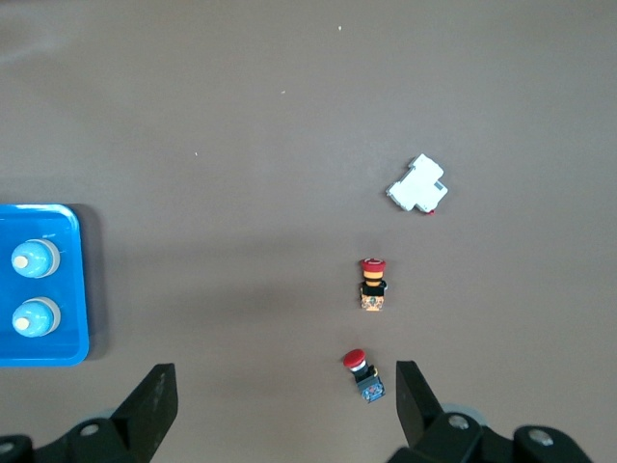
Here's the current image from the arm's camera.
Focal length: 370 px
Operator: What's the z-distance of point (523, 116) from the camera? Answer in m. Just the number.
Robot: 0.568
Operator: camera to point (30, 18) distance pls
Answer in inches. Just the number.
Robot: 22.7
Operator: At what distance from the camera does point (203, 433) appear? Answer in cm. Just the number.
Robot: 63.9
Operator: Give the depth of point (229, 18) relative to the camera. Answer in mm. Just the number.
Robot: 568
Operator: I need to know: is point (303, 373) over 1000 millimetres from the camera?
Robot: No
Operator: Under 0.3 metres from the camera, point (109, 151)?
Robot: No
